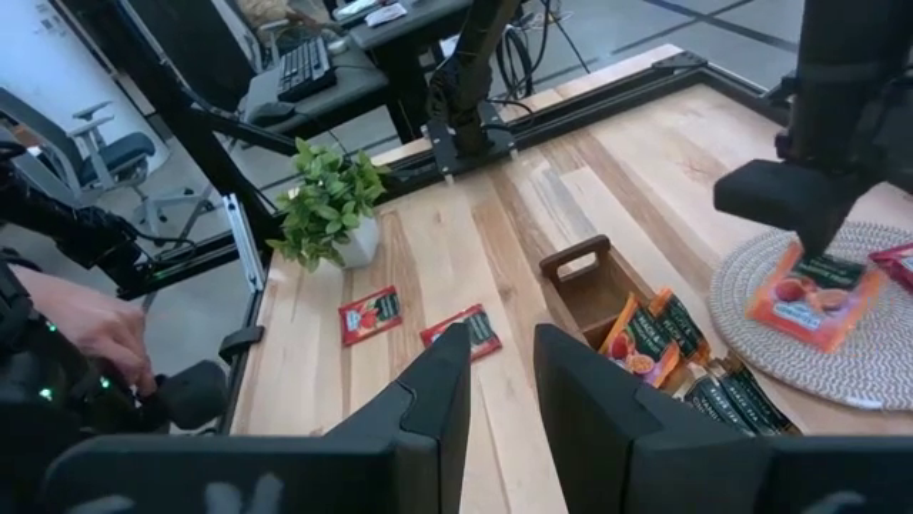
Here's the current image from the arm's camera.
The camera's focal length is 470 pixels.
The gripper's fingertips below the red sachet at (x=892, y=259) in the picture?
Yes.
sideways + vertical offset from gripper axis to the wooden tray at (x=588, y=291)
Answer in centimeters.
11.8 centimetres to the right, then 13.6 centimetres down.
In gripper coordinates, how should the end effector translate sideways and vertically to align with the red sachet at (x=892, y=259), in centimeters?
34.5 centimetres to the right, then 7.6 centimetres down.
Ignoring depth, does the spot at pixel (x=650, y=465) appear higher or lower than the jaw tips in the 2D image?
Lower.
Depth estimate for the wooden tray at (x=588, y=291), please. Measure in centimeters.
46.1 centimetres.
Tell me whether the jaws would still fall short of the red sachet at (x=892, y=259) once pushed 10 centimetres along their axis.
Yes.
